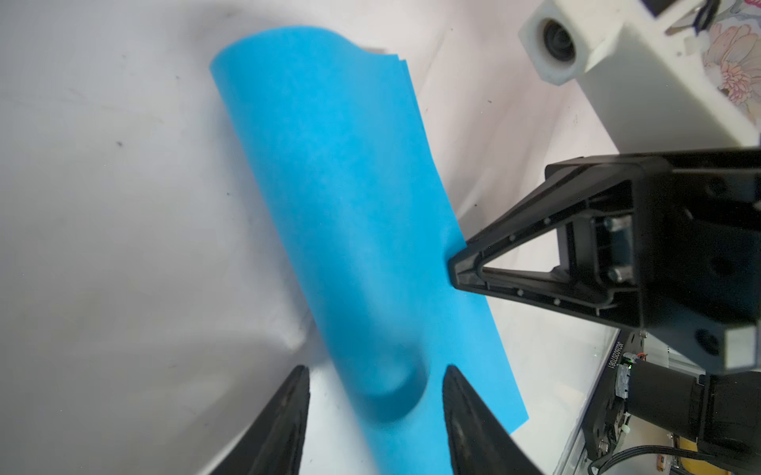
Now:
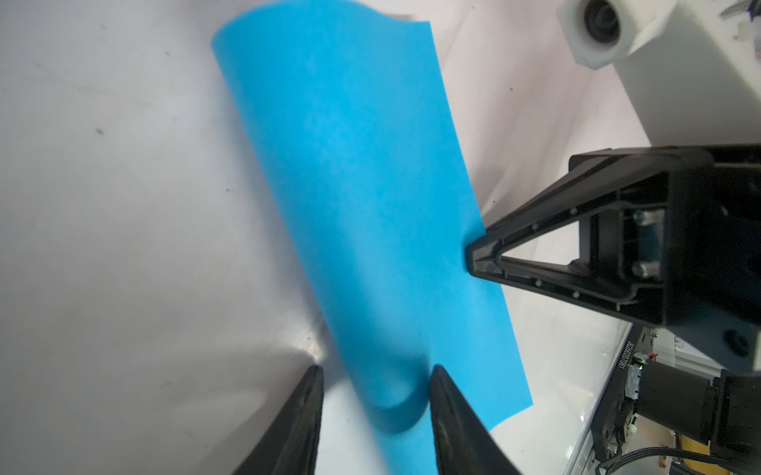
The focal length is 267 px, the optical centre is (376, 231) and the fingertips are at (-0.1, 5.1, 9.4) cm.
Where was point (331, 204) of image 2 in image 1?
[321, 209]
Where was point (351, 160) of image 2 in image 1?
[338, 173]
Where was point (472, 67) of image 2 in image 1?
[451, 82]
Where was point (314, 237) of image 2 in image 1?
[302, 237]
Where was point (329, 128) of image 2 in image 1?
[317, 144]
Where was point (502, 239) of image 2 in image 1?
[482, 251]
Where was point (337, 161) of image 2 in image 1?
[325, 172]
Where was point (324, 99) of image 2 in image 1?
[310, 119]
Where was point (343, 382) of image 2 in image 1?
[332, 370]
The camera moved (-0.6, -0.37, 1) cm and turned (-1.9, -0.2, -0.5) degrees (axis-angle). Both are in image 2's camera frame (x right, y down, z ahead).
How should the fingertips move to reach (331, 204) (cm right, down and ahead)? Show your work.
Match in image 1: (321, 209)
Lens distortion: small
Corrected for the turn = (321, 209) rotated by (1.9, 0.2, 0.5) degrees = (322, 200)
Disparity in x = 322 - 331 = -9 px, too small to triangulate
Depth by eye ≈ 8.2 cm
Right of the camera = (x - centre x) · depth / focal length = (331 - 376) · 8.2 / 267 = -1.4 cm
Down from the camera = (y - centre y) · depth / focal length = (204 - 231) · 8.2 / 267 = -0.8 cm
From the fingertips = (right, down, depth) - fingertips = (-1.4, -0.8, 8.2) - (-0.1, 5.1, 9.4) = (-1.3, -5.9, -1.2) cm
Would the fingertips close on that exact spot? no
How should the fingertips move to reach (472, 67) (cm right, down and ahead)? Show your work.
Match in image 1: (451, 82)
Lens distortion: small
Corrected for the turn = (451, 82) rotated by (1.9, 0.2, 0.5) degrees = (455, 71)
Disparity in x = 455 - 472 = -17 px
Pixels from centre = 455 - 376 = 79 px
Depth = (focal length · move right - pixels from centre · move ahead) / disparity = (267 · (-0.6) - 79 · 1) / (-17) = (-160.2 - 79) / (-17) = -239.2 / (-17) = 14.1 cm
Right of the camera ≈ 5.1 cm
Down from the camera ≈ -8.1 cm
From the fingertips = (right, down, depth) - fingertips = (5.1, -8.1, 14.1) - (-0.1, 5.1, 9.4) = (5.2, -13.2, 4.7) cm
Would the fingertips close on that exact spot? no
